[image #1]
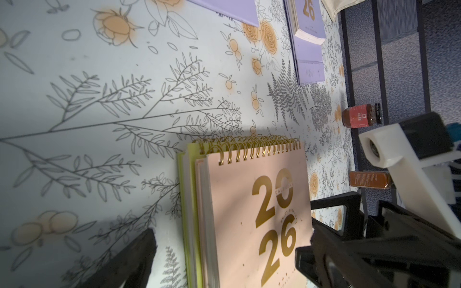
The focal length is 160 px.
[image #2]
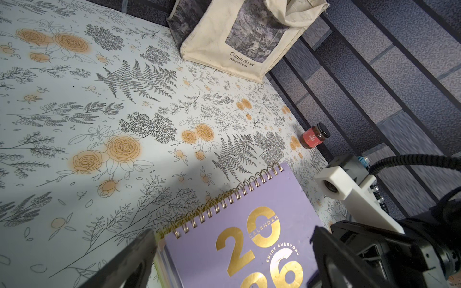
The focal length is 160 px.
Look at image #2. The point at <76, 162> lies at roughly 0.188 metres from the camera.
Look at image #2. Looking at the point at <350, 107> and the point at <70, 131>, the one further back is the point at <350, 107>.
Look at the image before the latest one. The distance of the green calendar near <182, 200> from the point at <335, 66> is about 0.563 metres.
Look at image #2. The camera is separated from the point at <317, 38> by 0.644 metres.
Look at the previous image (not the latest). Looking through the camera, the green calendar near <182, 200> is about 0.115 metres away.
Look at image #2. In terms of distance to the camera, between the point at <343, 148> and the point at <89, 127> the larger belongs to the point at <343, 148>.
